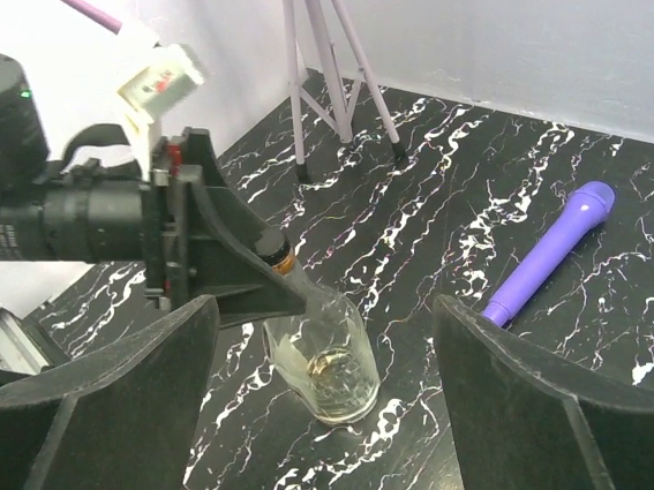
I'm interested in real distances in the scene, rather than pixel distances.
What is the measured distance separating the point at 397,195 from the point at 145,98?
0.480 metres

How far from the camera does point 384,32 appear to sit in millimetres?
804

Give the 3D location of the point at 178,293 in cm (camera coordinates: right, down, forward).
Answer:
(-8.4, 2.8, 25.6)

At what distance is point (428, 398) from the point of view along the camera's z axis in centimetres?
47.1

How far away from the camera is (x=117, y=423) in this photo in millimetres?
80

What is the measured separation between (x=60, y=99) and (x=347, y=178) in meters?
0.442

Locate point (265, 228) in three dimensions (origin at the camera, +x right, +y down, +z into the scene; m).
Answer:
(-0.048, -0.012, 0.353)

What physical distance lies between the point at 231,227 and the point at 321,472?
0.276m

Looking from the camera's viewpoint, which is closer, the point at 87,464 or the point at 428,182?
the point at 87,464

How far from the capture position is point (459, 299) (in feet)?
1.765

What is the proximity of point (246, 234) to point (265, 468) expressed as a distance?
27.0 centimetres

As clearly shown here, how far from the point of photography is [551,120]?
70.0 cm

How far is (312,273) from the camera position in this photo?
616 millimetres

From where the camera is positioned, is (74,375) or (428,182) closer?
(74,375)

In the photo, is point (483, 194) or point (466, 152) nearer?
point (483, 194)

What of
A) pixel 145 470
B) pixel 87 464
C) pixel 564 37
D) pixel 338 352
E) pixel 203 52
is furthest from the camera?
pixel 203 52

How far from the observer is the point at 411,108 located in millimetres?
805

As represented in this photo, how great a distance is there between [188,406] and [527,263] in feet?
1.558

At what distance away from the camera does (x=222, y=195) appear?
325 millimetres

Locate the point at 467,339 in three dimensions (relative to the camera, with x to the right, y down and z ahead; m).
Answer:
(0.035, 0.024, 0.113)

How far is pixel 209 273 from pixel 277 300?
4.8cm

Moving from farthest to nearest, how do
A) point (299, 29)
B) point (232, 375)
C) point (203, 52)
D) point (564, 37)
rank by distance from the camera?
1. point (299, 29)
2. point (203, 52)
3. point (564, 37)
4. point (232, 375)

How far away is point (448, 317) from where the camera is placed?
132mm
